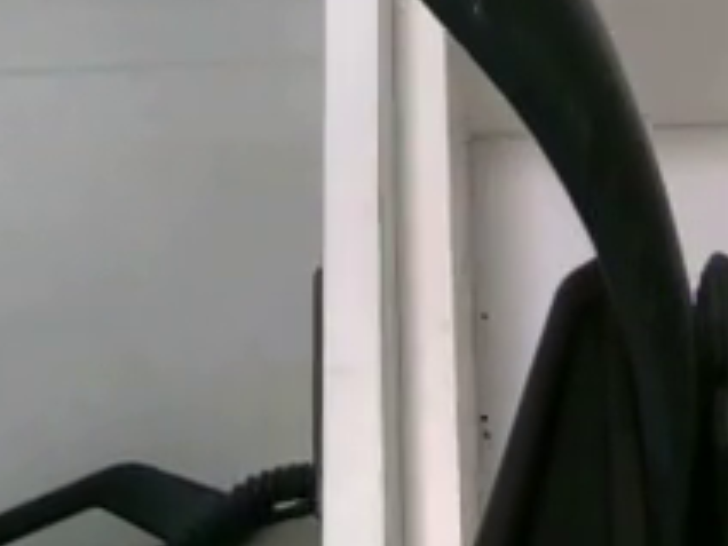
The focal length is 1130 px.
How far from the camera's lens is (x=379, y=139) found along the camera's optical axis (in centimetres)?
33.6

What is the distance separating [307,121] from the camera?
93.2 centimetres

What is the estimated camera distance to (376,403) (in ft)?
1.017

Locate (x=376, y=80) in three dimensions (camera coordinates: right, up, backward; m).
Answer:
(0.005, 0.057, -0.341)

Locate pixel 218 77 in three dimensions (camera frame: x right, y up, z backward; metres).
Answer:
(-0.113, 0.159, -0.969)

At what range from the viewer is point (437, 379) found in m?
0.333

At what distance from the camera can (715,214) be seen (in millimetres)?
471

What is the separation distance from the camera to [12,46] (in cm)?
104.9

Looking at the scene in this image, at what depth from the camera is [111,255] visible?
95.5 cm

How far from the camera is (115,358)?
3.043ft

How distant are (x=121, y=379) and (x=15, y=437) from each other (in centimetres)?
9.5

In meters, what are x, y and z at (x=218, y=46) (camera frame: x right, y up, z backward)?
(-0.114, 0.186, -0.977)

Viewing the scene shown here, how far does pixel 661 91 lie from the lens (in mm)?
473
